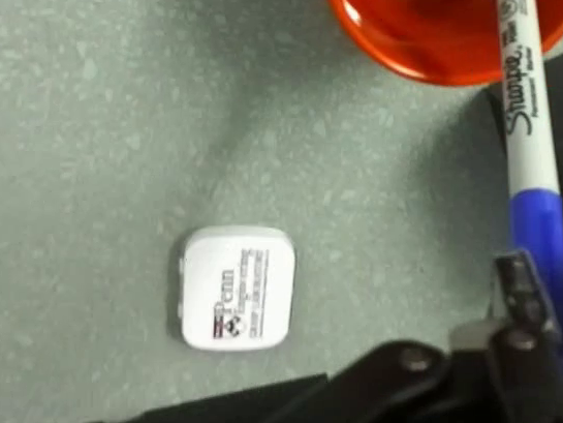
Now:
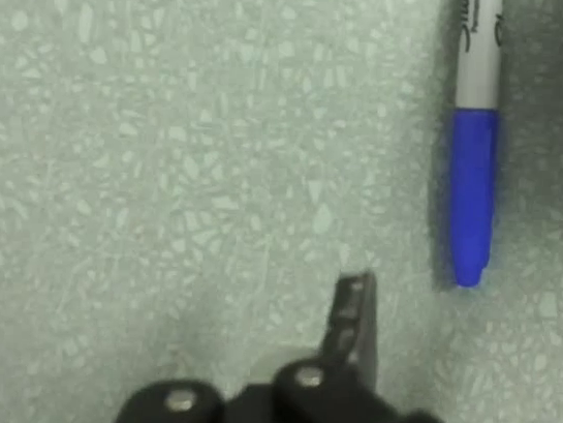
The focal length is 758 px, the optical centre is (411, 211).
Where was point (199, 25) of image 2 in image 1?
out of view
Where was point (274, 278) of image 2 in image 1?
[56, 110]
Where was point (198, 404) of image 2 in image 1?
on the gripper
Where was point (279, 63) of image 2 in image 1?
out of view
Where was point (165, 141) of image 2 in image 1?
out of view
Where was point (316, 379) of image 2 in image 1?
on the gripper
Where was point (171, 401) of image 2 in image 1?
on the gripper
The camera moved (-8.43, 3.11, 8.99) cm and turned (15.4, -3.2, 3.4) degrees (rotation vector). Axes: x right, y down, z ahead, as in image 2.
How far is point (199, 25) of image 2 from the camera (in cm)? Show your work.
In image 1: out of view, so can't triangulate
Depth by eye ≈ 20.3 cm
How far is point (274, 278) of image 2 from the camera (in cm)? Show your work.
In image 1: (56, 110)
Lens distortion: small
With the camera's turn undone = (56, 110) rotated by (-15.4, 3.2, -3.4) degrees = (106, 335)
Parallax in x = 106 - 274 = -168 px
Pixels from centre = 106 - 411 = -305 px
Depth = (focal length * move right - pixels from centre * move ahead) / parallax = (758 * (-8.43) - (-305) * 8.99) / (-168) = (-6389.94 - (-2741.95)) / (-168) = -3647.99 / (-168) = 21.7 cm
